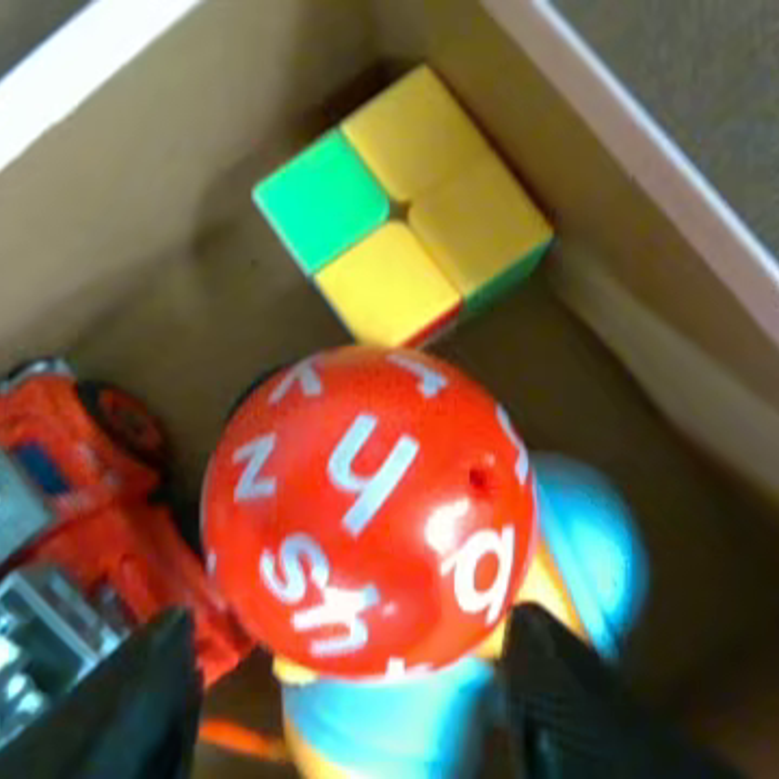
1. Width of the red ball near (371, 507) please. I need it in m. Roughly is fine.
Around 0.06 m across.
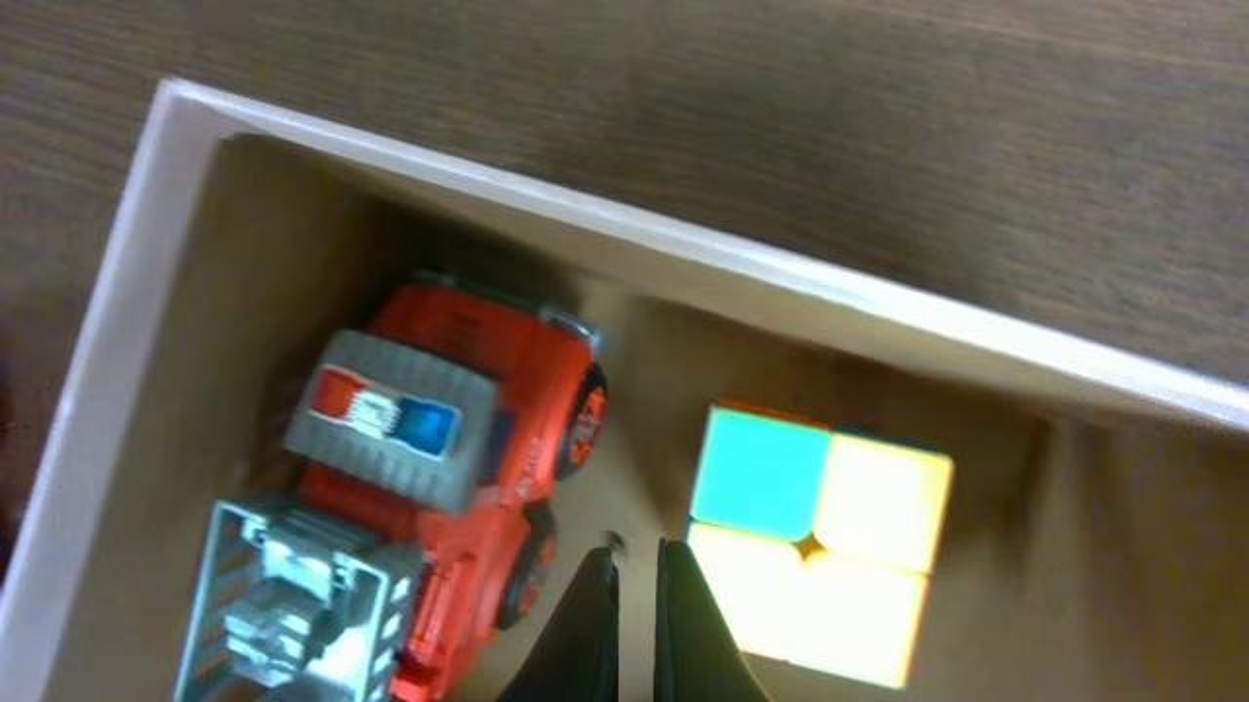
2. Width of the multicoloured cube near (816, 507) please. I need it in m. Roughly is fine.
Around 0.05 m across.
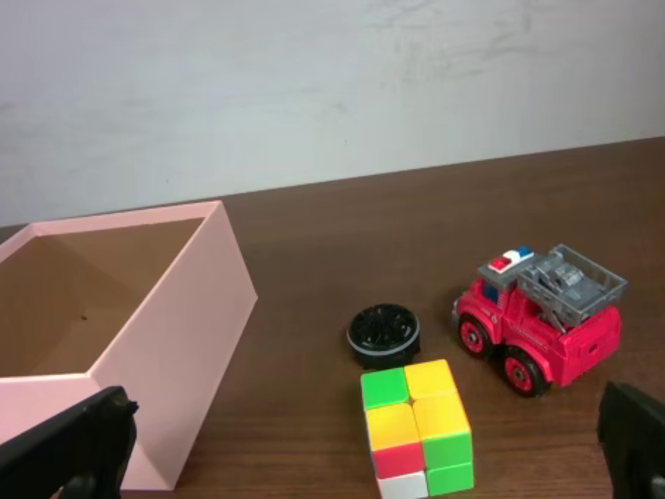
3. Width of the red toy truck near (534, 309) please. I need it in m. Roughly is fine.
Around 0.09 m across.
